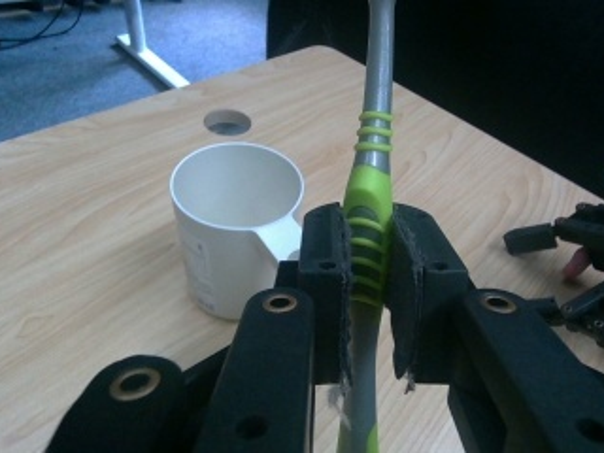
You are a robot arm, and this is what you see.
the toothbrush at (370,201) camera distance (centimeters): 10
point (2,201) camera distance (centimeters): 33
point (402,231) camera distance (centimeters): 9
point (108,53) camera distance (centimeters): 176
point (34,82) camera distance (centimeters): 155
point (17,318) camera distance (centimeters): 27
